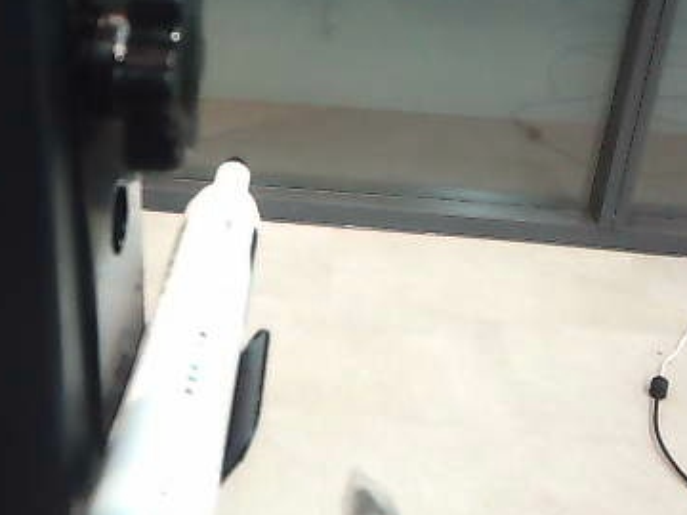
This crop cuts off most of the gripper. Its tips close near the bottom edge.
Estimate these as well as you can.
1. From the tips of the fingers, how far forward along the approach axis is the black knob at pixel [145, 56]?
About 1.8 cm.
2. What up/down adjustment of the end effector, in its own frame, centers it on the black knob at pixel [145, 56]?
4.6 cm up.
